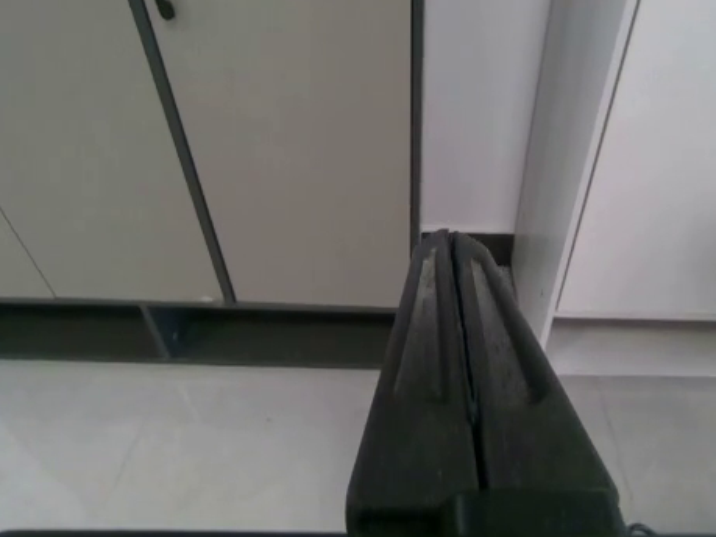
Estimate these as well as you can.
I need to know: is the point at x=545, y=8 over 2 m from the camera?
no
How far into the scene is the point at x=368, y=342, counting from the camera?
86.5 cm
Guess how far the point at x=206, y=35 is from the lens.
54.3 cm
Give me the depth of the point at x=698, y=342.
84.5 cm
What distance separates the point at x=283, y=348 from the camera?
87.8 cm
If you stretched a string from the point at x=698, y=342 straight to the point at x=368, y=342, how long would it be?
58.4 cm
